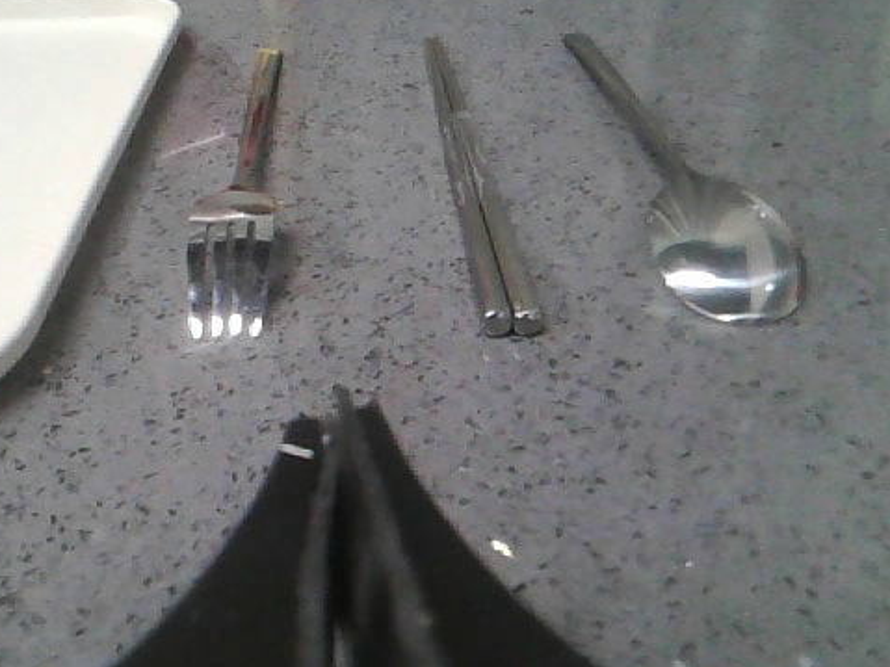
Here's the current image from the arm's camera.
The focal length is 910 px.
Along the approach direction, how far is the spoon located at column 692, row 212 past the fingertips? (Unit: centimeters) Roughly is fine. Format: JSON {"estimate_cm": 13}
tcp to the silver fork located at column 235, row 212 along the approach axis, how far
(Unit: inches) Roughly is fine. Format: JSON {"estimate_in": 5}
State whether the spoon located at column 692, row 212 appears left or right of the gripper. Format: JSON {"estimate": "right"}
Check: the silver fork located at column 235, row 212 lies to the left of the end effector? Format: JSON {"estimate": true}
